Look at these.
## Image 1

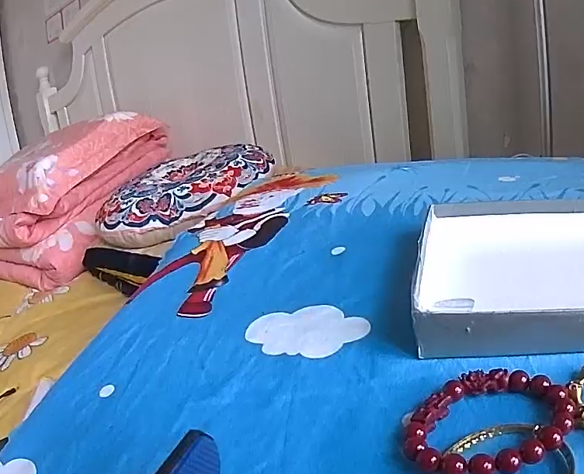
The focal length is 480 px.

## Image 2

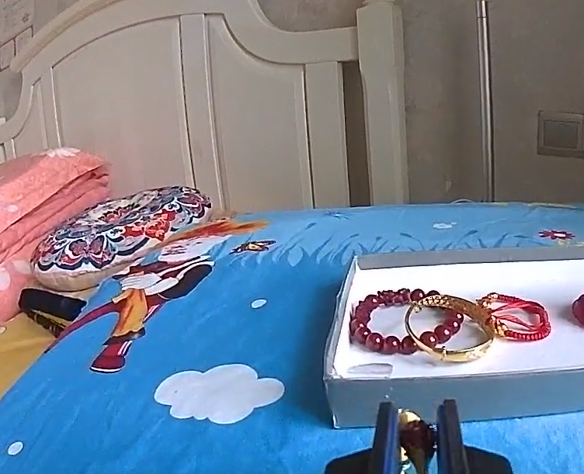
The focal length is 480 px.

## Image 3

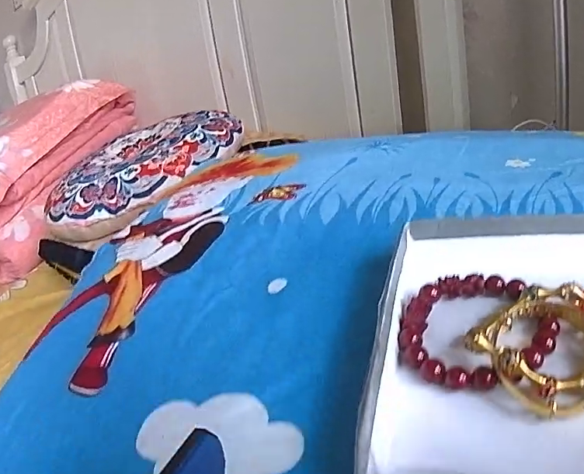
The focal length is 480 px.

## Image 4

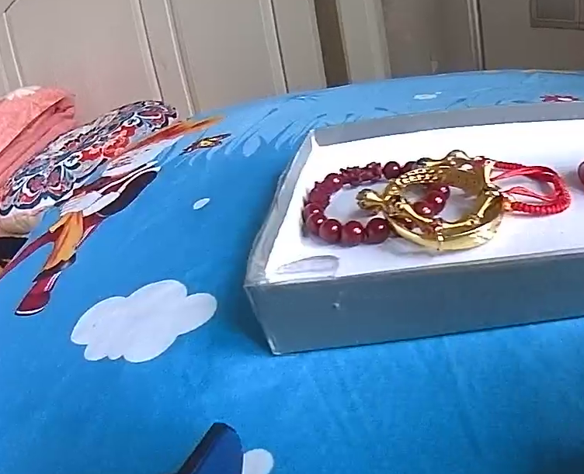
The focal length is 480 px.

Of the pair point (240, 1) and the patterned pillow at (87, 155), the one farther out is point (240, 1).
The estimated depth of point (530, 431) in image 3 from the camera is 0.160 m.
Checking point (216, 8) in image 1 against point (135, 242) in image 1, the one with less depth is point (135, 242) in image 1.
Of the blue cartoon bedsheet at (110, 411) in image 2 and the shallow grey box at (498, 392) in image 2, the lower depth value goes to the shallow grey box.
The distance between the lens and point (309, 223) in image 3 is 0.364 m.
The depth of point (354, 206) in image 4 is 0.259 m.
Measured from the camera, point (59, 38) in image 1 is 1.455 m away.
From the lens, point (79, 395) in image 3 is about 0.260 m away.
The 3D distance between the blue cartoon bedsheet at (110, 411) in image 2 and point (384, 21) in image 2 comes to 0.800 m.
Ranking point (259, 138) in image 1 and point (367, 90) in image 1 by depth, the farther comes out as point (259, 138) in image 1.
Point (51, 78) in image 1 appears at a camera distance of 1.662 m.
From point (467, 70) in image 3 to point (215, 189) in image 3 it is 0.553 m.
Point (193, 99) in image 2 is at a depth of 1.101 m.
